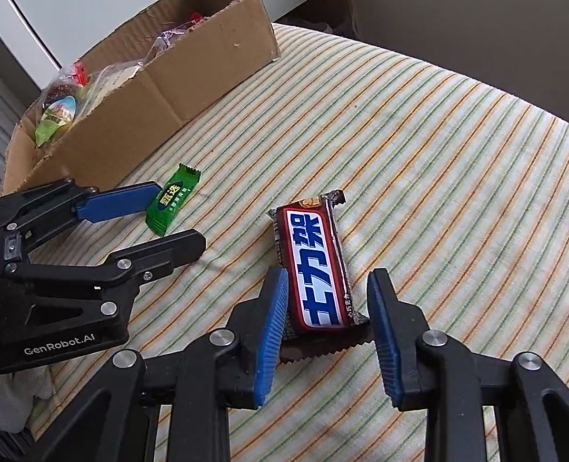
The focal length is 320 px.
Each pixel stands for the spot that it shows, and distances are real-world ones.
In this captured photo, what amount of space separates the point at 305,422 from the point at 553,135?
0.20 meters

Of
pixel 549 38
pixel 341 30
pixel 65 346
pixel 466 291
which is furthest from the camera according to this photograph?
pixel 341 30

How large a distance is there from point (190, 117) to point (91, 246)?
125mm

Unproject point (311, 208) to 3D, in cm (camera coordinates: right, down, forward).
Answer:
(1.3, -1.0, 14.9)

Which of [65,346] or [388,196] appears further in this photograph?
[388,196]

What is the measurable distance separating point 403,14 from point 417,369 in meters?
0.75

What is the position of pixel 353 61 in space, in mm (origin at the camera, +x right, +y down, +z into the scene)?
(49, -124, 211)

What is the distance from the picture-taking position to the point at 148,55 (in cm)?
23.4

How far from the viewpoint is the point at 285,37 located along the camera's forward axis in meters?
0.25

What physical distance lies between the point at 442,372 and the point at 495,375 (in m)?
0.02

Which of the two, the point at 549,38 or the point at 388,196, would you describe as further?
the point at 549,38

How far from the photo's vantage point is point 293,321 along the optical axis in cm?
11.4

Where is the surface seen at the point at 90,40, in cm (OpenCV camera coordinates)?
(-29.4, -26.0, 34.7)

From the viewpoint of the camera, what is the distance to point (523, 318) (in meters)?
0.11

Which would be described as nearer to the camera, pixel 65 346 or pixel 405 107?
pixel 65 346

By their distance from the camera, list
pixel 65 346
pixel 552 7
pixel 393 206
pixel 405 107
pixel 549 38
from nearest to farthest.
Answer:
pixel 65 346 < pixel 393 206 < pixel 405 107 < pixel 552 7 < pixel 549 38

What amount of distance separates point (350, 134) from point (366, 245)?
7.2 centimetres

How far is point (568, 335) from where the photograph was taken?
97 mm

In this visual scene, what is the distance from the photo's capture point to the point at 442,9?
0.48m

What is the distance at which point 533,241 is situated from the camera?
121mm

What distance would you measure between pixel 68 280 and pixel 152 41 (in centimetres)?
30.2

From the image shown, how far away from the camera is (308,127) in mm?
196

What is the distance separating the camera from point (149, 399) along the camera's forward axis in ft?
0.23
